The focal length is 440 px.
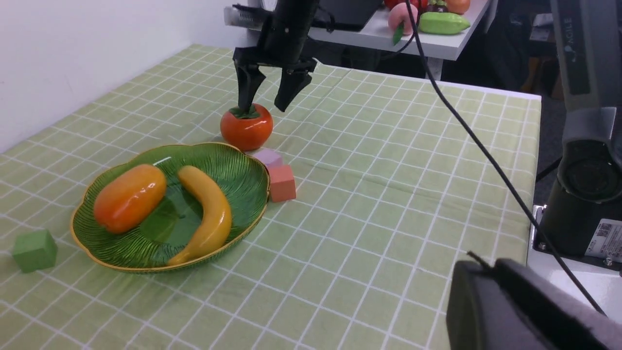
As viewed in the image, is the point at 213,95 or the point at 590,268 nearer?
the point at 590,268

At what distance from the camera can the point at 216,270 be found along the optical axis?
1.675ft

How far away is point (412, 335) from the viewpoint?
0.440 metres

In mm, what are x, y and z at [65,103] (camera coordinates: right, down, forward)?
(-446, -139, 791)

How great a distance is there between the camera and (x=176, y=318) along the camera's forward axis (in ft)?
1.527

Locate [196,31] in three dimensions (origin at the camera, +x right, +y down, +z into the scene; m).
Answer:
(-0.275, -0.347, 1.025)

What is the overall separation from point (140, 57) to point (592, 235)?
845 millimetres

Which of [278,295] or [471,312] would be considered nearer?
[471,312]

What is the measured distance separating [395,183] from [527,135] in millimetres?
252

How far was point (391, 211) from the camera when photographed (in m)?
0.581

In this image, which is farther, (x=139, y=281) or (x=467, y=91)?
(x=467, y=91)

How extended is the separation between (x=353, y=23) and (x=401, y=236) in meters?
0.683

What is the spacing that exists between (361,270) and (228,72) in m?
0.576

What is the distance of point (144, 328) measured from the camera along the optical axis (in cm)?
45.8

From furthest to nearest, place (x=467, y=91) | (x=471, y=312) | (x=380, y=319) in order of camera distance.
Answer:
1. (x=467, y=91)
2. (x=380, y=319)
3. (x=471, y=312)

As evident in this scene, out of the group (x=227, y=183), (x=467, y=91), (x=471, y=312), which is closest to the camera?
(x=471, y=312)

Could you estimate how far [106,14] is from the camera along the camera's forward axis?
0.809 meters

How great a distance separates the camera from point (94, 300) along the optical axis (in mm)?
487

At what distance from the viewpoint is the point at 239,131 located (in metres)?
0.651

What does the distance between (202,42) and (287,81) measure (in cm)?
50.6

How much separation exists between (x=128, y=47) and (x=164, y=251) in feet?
1.746

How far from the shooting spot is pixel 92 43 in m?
0.802

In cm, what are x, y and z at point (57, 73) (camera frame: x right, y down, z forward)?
(-44.3, -18.5, 76.1)
